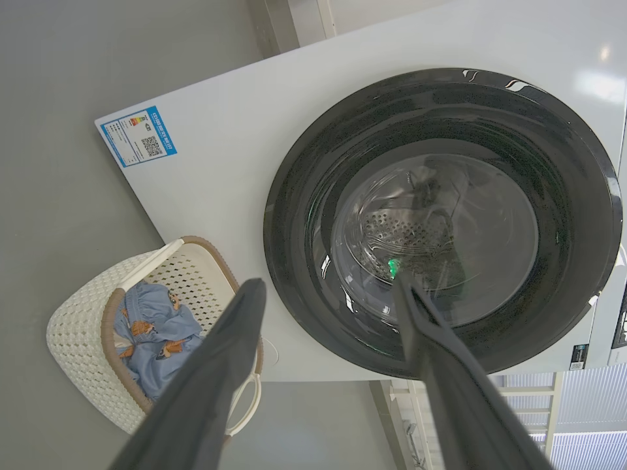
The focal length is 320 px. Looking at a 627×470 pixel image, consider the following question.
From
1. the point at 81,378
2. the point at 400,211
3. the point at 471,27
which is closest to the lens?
the point at 471,27

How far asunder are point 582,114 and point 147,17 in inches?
28.01

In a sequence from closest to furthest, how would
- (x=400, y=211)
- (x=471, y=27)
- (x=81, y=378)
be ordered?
(x=471, y=27)
(x=81, y=378)
(x=400, y=211)

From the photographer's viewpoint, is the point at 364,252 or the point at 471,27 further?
the point at 364,252

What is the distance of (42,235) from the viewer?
402 mm

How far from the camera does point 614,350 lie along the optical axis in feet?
1.57

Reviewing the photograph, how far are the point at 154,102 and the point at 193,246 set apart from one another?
19.8 centimetres

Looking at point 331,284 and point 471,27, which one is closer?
point 471,27

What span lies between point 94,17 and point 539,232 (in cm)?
72.5

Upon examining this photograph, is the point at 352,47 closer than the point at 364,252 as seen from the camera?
Yes

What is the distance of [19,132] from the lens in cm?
38.9

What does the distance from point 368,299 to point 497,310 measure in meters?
0.20

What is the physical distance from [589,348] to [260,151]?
59.3 centimetres

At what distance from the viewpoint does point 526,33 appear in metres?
0.29

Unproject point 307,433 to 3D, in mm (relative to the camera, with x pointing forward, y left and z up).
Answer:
(987, 16, -600)

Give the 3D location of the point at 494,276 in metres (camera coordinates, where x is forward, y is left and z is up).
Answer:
(0.468, -0.273, -0.063)

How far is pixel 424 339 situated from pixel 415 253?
0.45m

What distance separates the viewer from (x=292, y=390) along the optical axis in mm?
941

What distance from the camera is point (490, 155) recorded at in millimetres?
364

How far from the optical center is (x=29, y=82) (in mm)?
403

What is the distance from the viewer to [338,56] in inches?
13.55

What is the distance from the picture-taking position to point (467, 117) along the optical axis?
331mm

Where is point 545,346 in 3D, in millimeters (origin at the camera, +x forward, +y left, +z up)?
(442, -336, -163)
